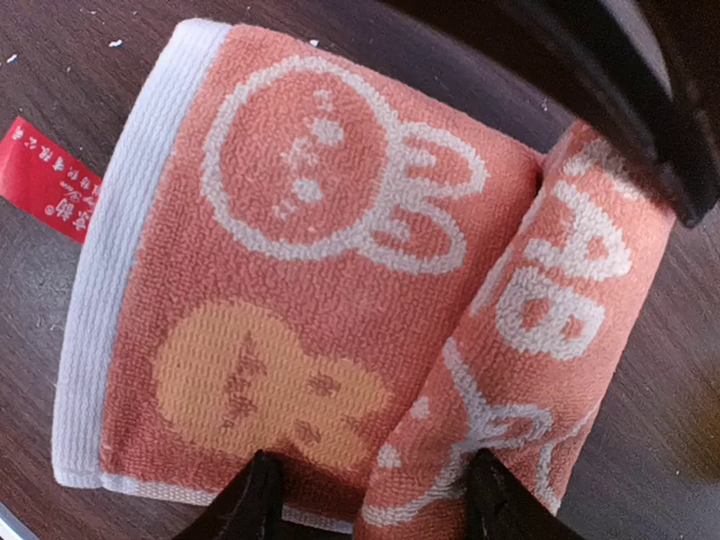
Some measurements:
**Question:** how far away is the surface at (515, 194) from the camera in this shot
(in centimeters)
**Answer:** about 9.3 centimeters

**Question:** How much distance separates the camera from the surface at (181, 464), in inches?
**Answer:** about 3.1 inches

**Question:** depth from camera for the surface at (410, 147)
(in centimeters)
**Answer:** about 8.9 centimeters

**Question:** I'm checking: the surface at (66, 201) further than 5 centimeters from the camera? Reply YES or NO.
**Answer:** YES

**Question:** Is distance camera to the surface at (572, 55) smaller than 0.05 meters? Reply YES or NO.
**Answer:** YES

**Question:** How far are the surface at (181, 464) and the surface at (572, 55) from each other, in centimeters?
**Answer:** about 11.0 centimeters

